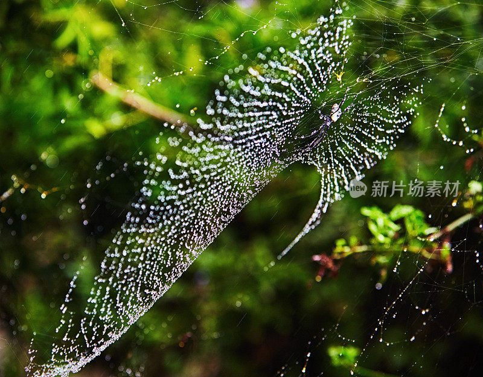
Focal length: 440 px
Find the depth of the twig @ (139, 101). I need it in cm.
25.3
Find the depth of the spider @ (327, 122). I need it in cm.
21.3
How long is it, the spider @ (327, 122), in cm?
3.9
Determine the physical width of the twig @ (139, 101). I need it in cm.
0.7
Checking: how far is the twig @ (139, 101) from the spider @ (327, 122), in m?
0.110
